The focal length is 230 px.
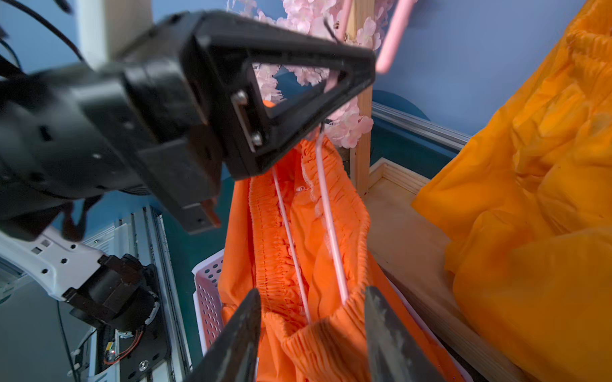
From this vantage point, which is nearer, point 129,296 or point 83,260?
point 83,260

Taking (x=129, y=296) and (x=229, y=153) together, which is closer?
(x=229, y=153)

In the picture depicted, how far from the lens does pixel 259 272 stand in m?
0.232

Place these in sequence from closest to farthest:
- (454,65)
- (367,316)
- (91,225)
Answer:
(367,316) → (454,65) → (91,225)

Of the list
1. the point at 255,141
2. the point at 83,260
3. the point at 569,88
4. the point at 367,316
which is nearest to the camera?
the point at 367,316

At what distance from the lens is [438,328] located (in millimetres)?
352

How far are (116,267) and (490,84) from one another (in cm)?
77.4

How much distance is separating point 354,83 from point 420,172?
581mm

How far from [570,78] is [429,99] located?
395 mm

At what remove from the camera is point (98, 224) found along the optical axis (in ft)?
2.094

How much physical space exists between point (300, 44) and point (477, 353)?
41.1cm

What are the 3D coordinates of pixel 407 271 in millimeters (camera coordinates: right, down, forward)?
(192, 139, 430)

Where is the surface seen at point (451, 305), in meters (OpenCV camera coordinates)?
(0.241, 0.176, 0.381)

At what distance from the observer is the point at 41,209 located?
0.415 ft

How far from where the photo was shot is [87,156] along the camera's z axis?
9.8 cm

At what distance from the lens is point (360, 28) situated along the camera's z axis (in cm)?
29.4

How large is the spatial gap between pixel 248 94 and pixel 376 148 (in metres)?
0.679

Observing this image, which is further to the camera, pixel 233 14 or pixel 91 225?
pixel 91 225

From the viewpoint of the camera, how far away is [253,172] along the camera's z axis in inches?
4.63

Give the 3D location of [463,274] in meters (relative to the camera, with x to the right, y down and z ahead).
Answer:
(0.221, 0.109, 0.320)

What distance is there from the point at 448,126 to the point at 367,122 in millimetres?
366

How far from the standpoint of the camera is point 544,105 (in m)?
0.242

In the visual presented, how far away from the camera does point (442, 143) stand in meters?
0.608
